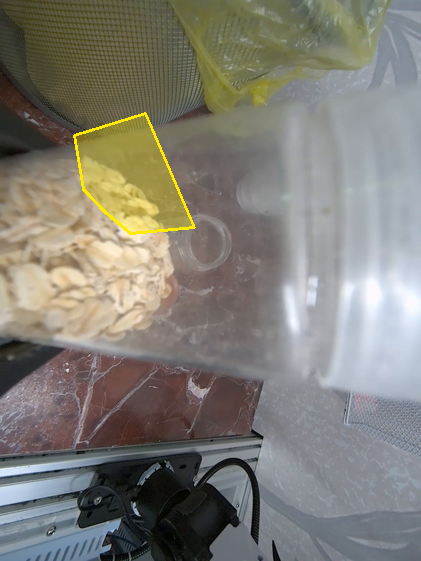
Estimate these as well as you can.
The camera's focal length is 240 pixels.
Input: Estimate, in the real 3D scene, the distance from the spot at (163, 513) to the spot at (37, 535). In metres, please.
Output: I'd say 0.144 m.
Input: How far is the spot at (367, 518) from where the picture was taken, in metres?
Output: 0.489 m from the camera.
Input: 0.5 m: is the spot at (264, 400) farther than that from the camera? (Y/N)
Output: Y
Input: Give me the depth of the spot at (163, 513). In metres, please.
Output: I'd estimate 0.364 m.
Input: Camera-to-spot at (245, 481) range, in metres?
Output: It's roughly 0.621 m from the lens.
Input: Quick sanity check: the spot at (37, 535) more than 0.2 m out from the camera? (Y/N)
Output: Y
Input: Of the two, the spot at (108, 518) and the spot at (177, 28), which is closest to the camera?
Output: Closer: the spot at (177, 28)
